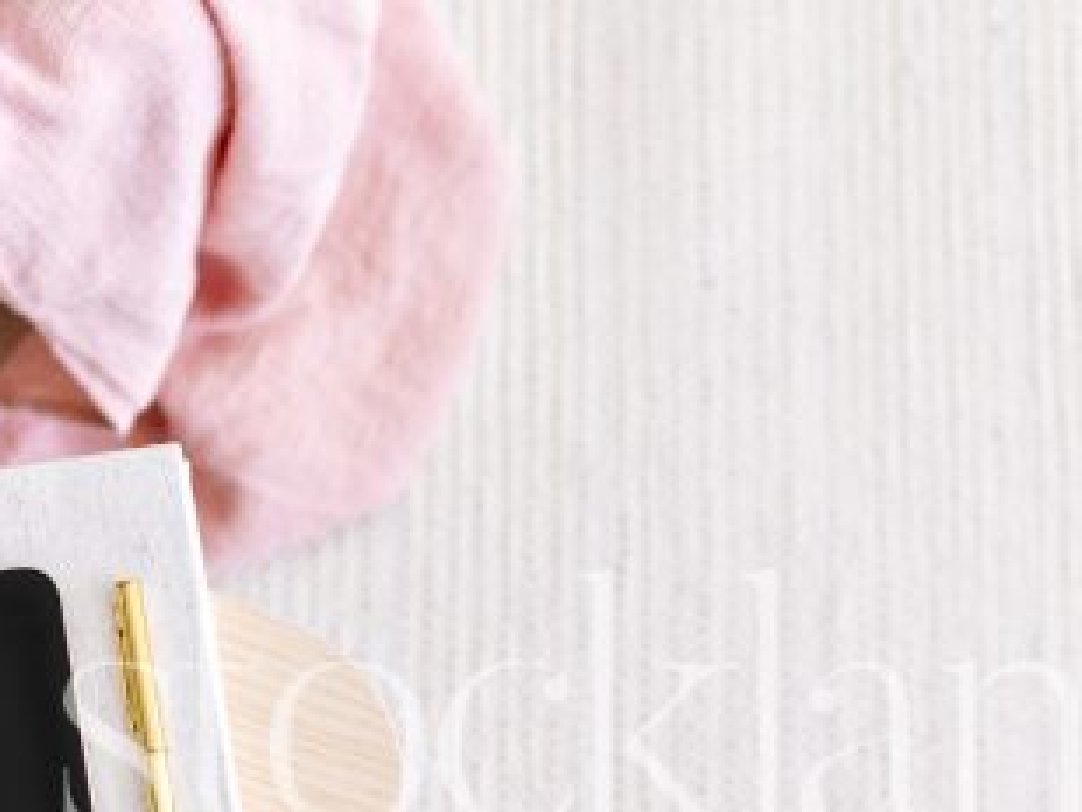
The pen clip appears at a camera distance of 103.8 cm.
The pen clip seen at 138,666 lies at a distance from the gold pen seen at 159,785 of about 3.5 cm.
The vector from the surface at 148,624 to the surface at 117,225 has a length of 34.5 cm.
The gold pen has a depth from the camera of 103.8 cm.
